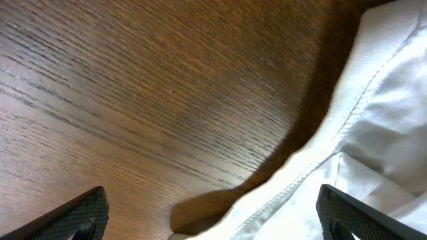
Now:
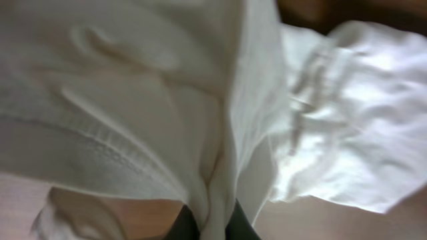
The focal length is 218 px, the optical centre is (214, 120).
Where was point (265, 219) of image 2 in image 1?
out of view
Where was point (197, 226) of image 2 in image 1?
on the gripper
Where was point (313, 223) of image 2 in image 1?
out of view
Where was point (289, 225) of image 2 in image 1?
out of view
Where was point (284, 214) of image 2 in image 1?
out of view
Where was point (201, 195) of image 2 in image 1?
on the gripper
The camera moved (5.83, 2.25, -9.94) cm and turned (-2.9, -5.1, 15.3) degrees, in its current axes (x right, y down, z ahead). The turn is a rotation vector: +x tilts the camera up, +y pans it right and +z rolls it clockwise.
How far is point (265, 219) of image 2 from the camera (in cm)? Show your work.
In image 1: out of view, so can't triangulate
Depth by eye ≈ 23.0 cm
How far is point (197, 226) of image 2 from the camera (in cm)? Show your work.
In image 1: it moves with the camera, so can't triangulate
Depth by eye ≈ 6.2 cm
